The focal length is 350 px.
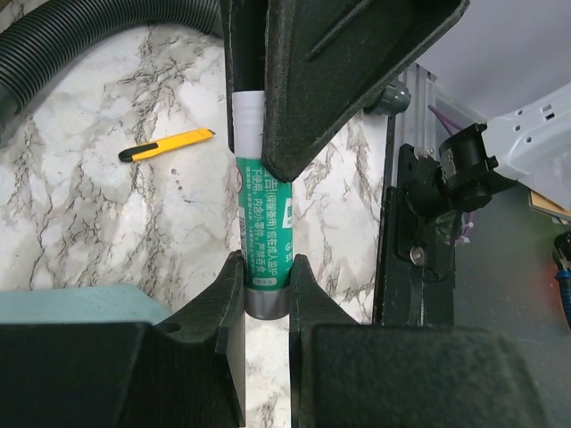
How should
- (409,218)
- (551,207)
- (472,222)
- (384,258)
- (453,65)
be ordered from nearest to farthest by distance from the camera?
(384,258) < (409,218) < (472,222) < (453,65) < (551,207)

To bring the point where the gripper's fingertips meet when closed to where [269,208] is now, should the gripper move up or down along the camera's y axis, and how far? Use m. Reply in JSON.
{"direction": "up", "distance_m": 0.022}

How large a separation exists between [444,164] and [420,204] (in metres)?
0.074

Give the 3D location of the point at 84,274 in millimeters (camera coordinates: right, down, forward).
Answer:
(-177, 48, 301)

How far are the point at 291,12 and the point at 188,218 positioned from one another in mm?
292

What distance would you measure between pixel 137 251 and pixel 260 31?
0.879 feet

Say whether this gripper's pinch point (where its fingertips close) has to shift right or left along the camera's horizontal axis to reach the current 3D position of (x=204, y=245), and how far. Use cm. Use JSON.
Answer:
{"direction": "left", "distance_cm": 7.9}

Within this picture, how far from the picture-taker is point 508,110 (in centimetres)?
71.0

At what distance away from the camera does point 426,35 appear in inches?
4.38

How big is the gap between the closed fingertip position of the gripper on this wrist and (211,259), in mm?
222

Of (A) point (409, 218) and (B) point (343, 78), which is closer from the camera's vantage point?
(B) point (343, 78)

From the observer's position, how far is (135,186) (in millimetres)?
348

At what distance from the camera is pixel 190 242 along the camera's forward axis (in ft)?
1.161

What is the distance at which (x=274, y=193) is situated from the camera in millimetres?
118

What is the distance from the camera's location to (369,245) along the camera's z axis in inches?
18.25

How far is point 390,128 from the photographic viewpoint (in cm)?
57.3

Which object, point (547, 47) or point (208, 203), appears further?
point (547, 47)

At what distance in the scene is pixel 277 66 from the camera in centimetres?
10.0

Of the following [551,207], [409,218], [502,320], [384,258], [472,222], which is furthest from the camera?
[551,207]

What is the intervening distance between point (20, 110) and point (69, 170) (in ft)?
0.206

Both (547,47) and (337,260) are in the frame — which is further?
(547,47)

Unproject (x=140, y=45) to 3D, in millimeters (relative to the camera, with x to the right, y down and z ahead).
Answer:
(-174, -203, 407)

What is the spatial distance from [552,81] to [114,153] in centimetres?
74.6

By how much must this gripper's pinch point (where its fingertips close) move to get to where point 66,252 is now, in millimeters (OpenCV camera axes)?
(-185, 11, 151)

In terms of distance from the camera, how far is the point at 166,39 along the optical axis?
16.83 inches

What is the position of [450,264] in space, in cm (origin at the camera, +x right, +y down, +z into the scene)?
(23.7, 6.8, 51.1)

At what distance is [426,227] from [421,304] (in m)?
0.112
